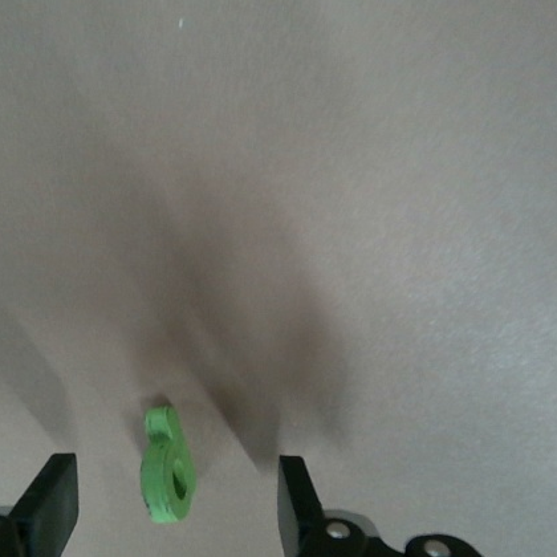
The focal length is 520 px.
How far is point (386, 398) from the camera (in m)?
0.153
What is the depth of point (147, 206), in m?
0.146
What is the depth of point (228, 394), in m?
0.160
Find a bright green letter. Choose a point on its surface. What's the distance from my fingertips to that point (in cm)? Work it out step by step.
Where the fingertips would meet: pixel (176, 497), depth ≈ 16.4 cm
Bright green letter: pixel (169, 467), depth ≈ 15.4 cm
Forward = object depth - fingertip depth = 15.4 - 16.4 = -1.0 cm
Right of the fingertips ≈ -0.1 cm
Down from the fingertips ≈ -1.3 cm
Total distance = √(forward² + right² + down²) = √((-1.0)² + (-0.1)² + (-1.3)²) = 1.6 cm
